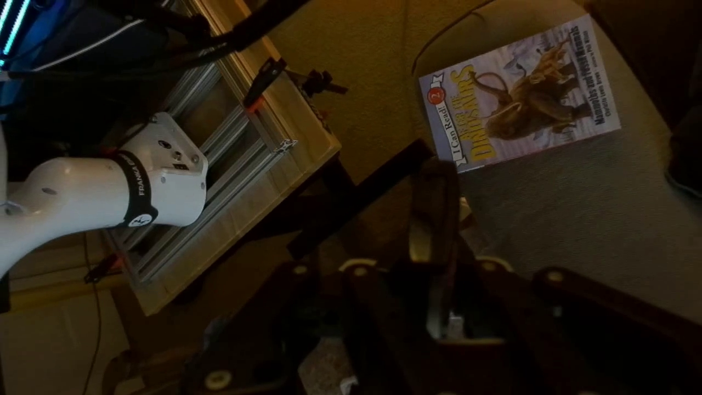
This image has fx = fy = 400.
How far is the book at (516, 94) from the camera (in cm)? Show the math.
Actual size ≈ 15.3 cm
Edges: (503, 46), (532, 152)
Size in pixels = sqrt((532 - 503)^2 + (152 - 46)^2) = 110 px
Depth = focal length * actual size / size in pixels = 400 * 15.3 / 110 = 55.6 cm
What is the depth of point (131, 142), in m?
0.705
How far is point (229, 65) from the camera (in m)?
0.712
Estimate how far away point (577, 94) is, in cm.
51.6
